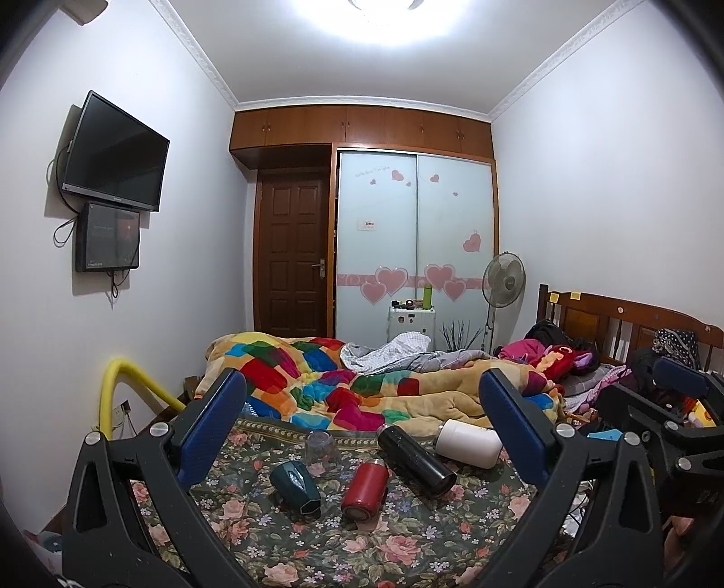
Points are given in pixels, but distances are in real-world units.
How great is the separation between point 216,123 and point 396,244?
1.86 meters

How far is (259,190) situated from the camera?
9.038ft

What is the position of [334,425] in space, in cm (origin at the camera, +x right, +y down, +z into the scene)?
(-7.9, 37.9, 71.9)

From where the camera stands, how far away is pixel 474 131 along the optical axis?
218.4 cm

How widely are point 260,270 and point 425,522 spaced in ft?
9.34

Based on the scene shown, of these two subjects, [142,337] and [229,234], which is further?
[229,234]

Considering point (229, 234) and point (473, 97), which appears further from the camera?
point (229, 234)

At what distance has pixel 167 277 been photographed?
4.610 ft

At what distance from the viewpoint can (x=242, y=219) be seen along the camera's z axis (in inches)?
106.08

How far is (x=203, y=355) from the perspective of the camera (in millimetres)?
1862

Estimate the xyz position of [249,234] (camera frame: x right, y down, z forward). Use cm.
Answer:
(-122.4, -60.8, 278.4)

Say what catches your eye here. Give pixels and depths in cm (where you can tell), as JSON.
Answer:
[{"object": "black flask", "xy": [416, 457], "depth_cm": 42.7}, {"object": "white flask", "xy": [469, 442], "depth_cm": 44.3}, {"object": "red flask", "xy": [365, 489], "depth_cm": 35.7}, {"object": "patchwork quilt", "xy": [317, 371], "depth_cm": 112.0}, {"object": "wardrobe", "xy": [416, 235], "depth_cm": 229.2}, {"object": "floral bedspread", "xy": [317, 543]}]

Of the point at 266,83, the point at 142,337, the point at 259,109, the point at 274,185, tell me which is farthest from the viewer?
the point at 274,185

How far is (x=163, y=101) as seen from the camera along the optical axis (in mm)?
1000

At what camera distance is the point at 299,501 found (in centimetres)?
33.3

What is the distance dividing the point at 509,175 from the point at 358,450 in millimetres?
2349

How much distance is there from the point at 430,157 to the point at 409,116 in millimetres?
433

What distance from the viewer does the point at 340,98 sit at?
2063 millimetres
